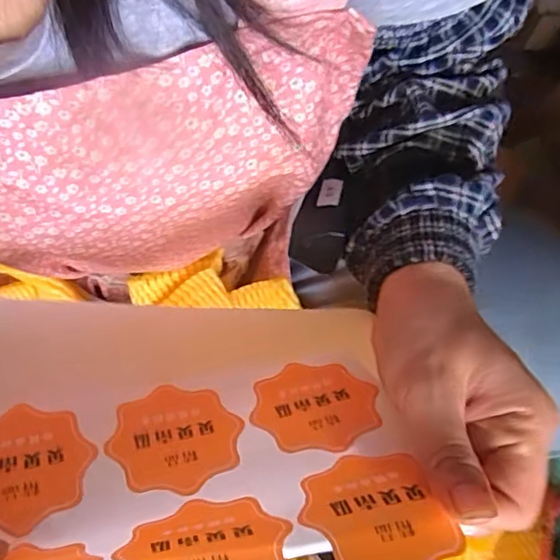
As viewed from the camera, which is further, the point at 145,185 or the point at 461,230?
the point at 461,230

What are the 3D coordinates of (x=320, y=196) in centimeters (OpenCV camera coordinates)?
(2.2, -4.7, 33.1)

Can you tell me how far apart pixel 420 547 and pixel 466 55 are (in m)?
0.248

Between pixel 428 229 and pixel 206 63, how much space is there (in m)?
0.132

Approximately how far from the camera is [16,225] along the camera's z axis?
259mm

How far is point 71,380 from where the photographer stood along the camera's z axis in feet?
0.941

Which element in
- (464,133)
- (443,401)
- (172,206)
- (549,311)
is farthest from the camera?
(549,311)

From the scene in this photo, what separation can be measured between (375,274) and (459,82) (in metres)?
0.115

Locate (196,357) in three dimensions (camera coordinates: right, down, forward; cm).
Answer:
(-4.6, 4.3, 31.4)

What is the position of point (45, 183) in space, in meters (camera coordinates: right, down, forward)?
(-0.100, -0.041, 0.238)

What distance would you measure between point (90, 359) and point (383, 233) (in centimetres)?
16.6

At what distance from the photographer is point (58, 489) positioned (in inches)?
9.04

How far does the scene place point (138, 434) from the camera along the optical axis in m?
0.255

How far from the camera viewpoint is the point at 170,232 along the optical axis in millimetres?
294

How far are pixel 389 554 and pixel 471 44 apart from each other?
0.256 m

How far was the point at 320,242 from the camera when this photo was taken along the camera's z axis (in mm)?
319

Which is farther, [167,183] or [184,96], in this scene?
[167,183]

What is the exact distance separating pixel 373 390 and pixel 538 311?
0.138 meters

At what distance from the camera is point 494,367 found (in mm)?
238

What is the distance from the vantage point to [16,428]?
245 mm

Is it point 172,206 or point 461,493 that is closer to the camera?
point 461,493

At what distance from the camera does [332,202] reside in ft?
1.072

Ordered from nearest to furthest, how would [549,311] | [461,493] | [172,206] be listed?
[461,493] < [172,206] < [549,311]
